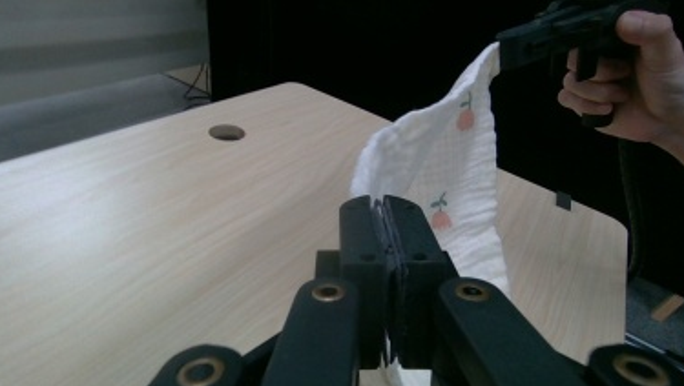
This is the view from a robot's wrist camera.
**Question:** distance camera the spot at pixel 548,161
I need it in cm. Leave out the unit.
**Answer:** 109.4

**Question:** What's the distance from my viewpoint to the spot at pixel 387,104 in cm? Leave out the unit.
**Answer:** 124.9

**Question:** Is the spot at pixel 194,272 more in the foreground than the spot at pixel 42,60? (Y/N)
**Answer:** Y

